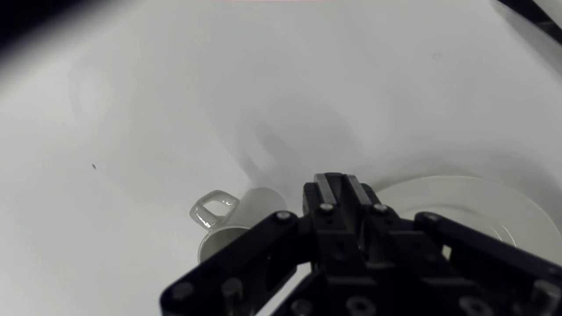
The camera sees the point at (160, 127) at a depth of 36.6 cm.
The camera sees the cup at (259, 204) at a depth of 31.8 cm.
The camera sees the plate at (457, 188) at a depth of 31.4 cm.
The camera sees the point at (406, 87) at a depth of 30.8 cm.
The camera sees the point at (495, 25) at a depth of 27.9 cm.
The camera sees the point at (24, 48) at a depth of 36.0 cm.
